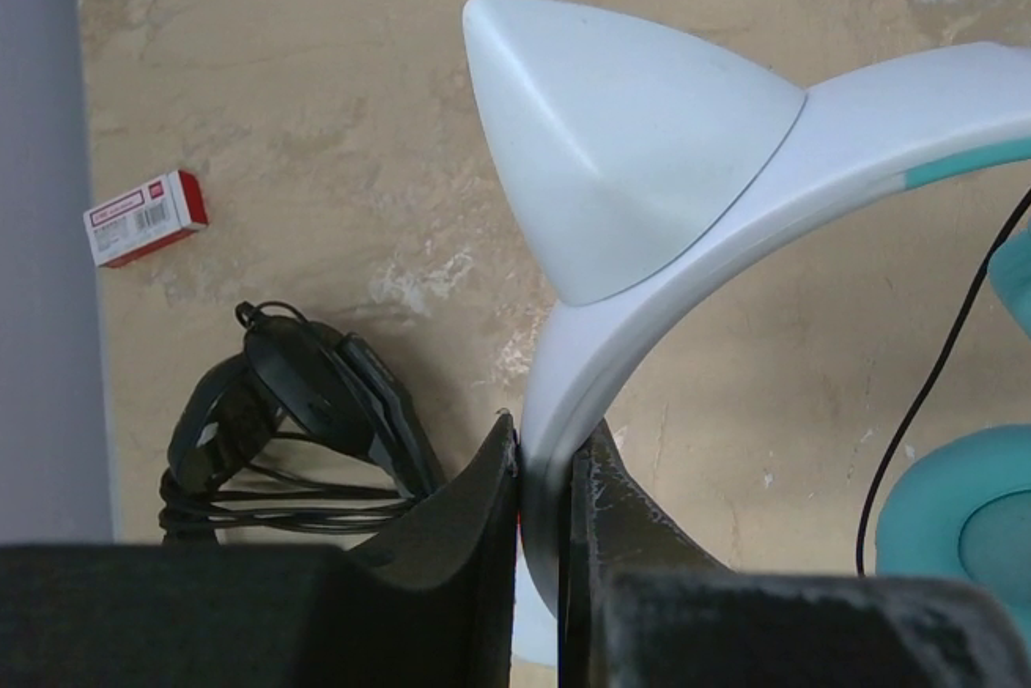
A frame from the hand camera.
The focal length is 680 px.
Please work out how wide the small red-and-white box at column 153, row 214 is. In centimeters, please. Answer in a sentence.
My estimate is 4.2 cm.
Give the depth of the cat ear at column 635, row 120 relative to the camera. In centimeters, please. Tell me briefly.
Looks like 9.3 cm.
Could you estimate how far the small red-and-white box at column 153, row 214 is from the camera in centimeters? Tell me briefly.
Somewhere near 42.3 cm.
